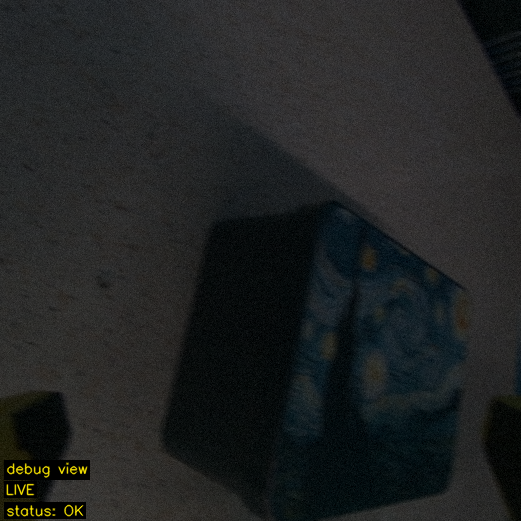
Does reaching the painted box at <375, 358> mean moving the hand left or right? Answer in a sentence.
The answer is right.
